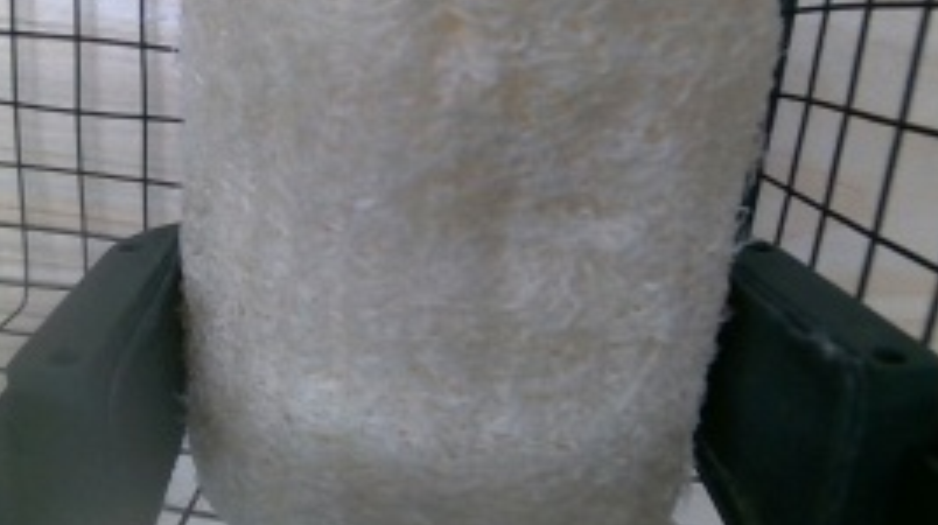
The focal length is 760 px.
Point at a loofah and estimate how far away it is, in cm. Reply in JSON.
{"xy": [484, 26], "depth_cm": 5.8}
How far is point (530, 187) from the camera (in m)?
0.064
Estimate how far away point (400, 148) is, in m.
0.062
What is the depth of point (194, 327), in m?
0.082
